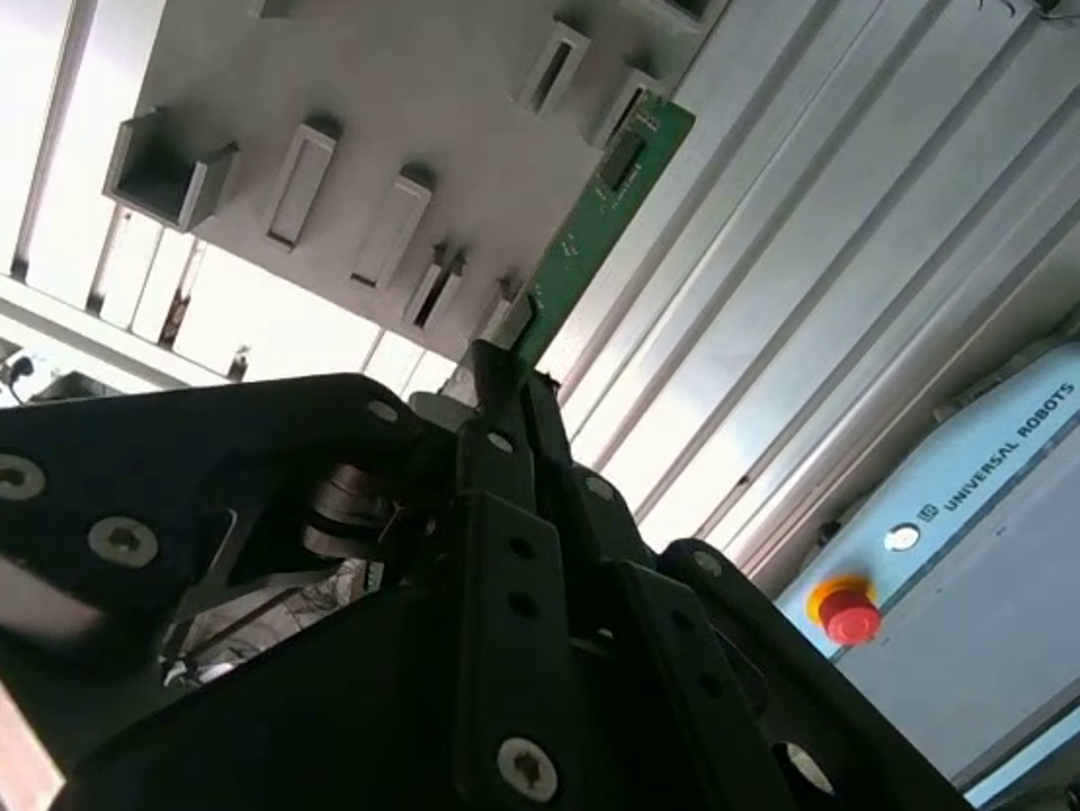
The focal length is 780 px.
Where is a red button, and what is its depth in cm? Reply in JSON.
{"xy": [848, 615], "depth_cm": 40.3}
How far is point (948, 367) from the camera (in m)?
0.395
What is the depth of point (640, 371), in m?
0.404
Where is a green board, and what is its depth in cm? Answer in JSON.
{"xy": [654, 131], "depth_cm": 15.3}
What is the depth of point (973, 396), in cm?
38.3
